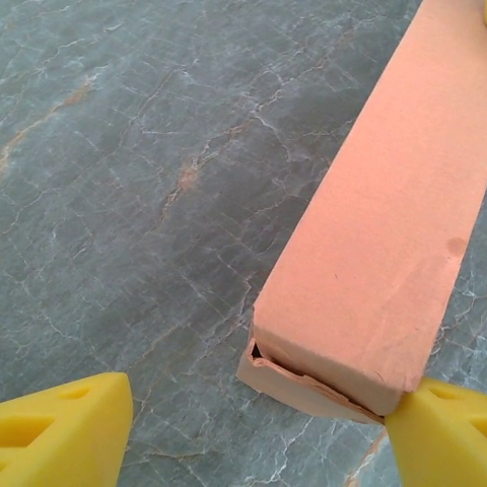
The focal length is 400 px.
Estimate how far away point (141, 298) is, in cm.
20.7
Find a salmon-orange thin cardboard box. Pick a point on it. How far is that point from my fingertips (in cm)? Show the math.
Where the fingertips would meet: at (258, 392), depth ≈ 9.4 cm
Salmon-orange thin cardboard box: at (350, 306), depth ≈ 8.7 cm
Ahead = object depth − fingertip depth = 8.7 − 9.4 = -0.7 cm
Right of the fingertips ≈ 2.0 cm
Down from the fingertips ≈ -2.1 cm
Distance = √(ahead² + right² + down²) = √((-0.7)² + 2.0² + (-2.1)²) = 3.0 cm
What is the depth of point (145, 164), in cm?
24.0
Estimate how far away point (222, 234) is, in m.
0.222
